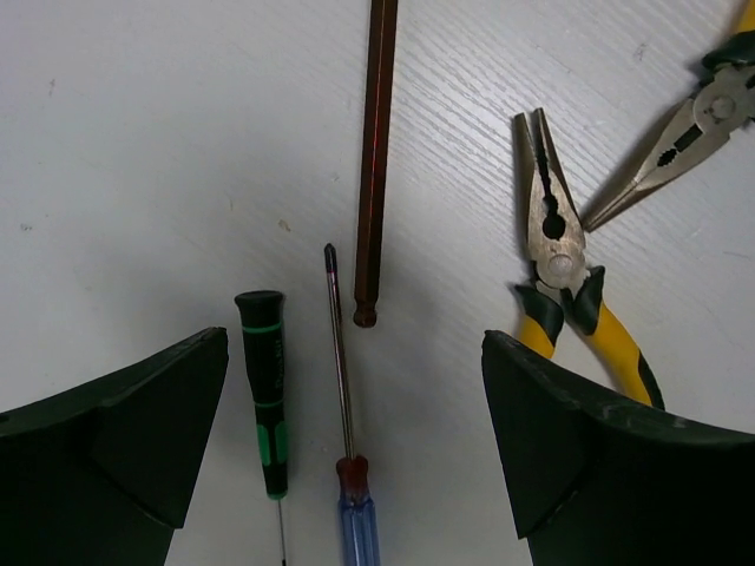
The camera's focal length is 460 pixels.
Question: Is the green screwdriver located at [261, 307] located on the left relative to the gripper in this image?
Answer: Yes.

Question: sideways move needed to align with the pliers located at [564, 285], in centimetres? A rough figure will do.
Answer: Right by 8 cm.

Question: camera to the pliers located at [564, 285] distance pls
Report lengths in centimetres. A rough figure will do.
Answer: 18 cm.

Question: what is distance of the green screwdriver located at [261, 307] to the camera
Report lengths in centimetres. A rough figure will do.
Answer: 19 cm.

